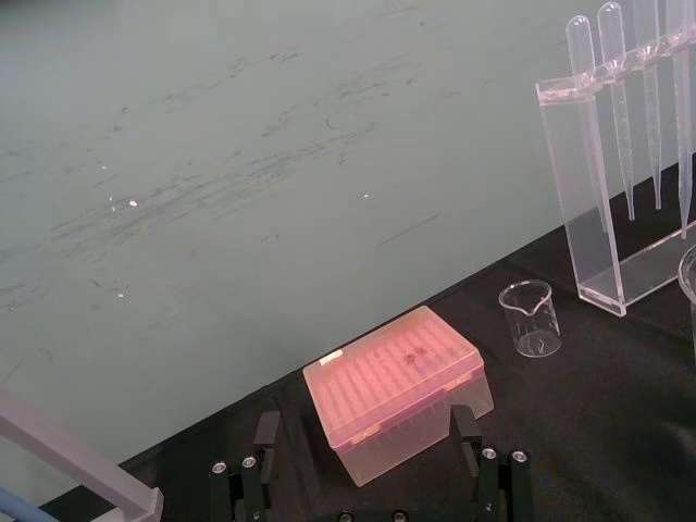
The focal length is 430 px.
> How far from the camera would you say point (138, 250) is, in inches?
Approximately 23.4in.
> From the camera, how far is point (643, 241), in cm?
I'd say 39.8cm.
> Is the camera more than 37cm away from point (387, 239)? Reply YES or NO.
YES
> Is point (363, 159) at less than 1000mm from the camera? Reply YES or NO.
YES
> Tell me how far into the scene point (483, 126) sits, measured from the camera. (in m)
I'd say 0.699m.
